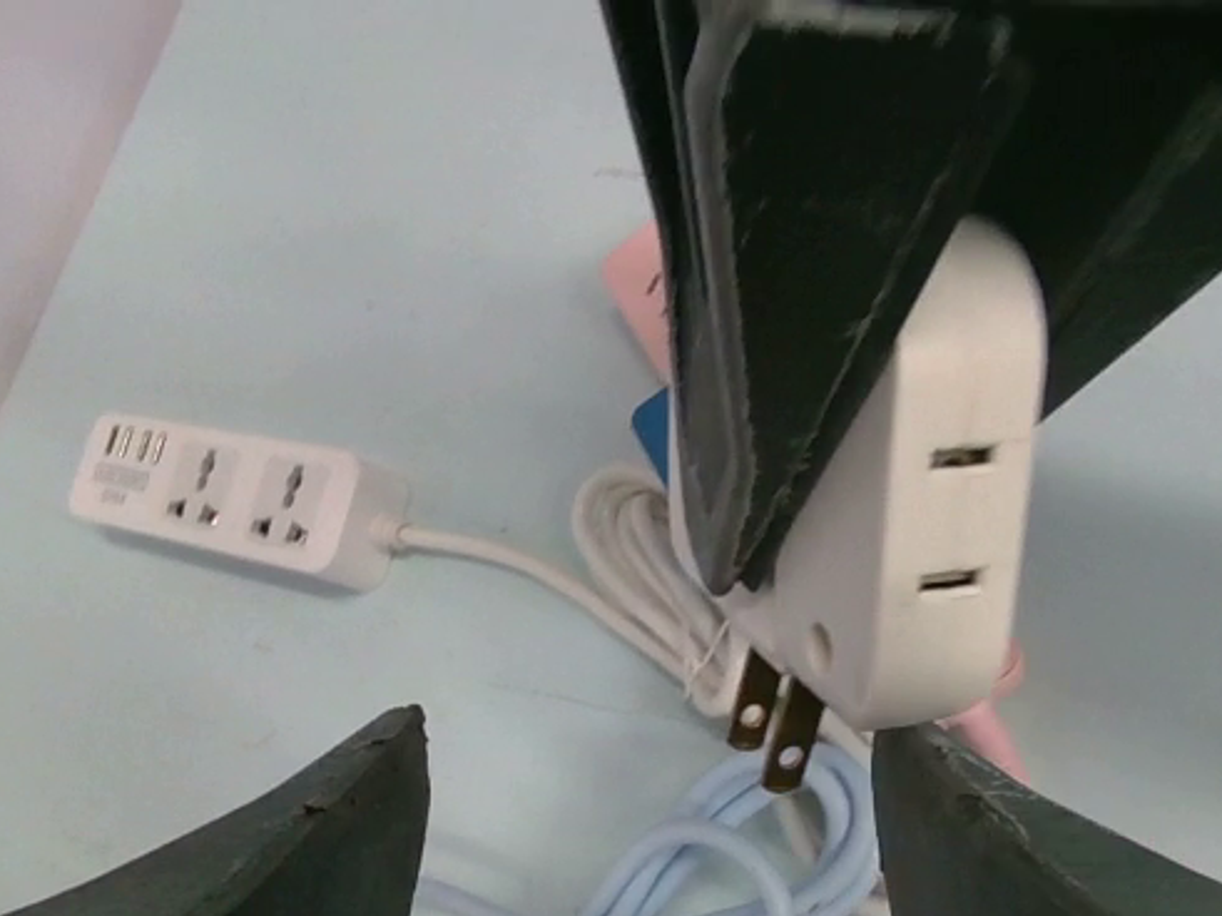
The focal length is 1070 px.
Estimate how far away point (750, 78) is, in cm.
7.1
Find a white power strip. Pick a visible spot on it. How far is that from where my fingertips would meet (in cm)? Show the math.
Where the fingertips would meet: at (648, 736), depth ~ 14.9 cm
White power strip: at (282, 504), depth ~ 41.6 cm
Ahead = object depth - fingertip depth = 41.6 - 14.9 = 26.7 cm
Right of the fingertips ~ -14.5 cm
Down from the fingertips ~ -5.6 cm
Straight-line distance = sqrt(ahead**2 + right**2 + down**2) = sqrt(26.7**2 + (-14.5)**2 + (-5.6)**2) = 30.9 cm
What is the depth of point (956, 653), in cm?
11.2
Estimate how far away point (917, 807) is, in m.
0.122
